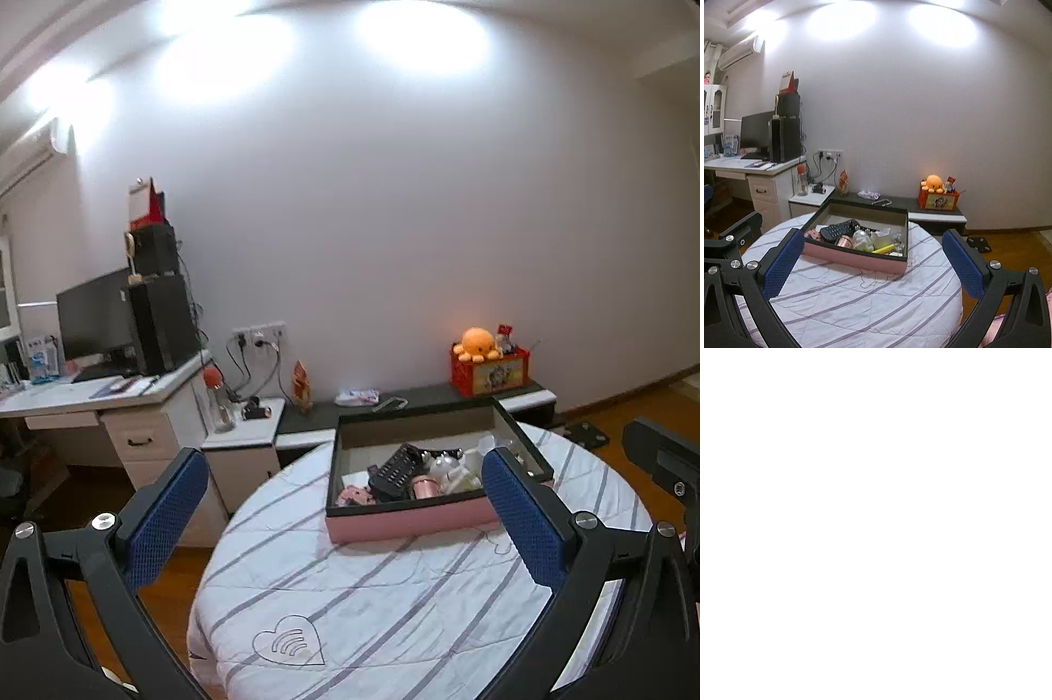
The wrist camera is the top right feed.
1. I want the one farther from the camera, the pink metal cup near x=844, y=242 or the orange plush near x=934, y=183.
The orange plush.
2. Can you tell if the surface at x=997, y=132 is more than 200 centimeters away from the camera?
No.
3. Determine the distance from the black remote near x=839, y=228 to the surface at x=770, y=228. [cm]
111.1 centimeters.
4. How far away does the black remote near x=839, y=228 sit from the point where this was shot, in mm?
434 millimeters.
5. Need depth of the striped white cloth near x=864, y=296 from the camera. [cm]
26.7 centimeters.
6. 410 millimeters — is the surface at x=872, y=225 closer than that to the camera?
No.
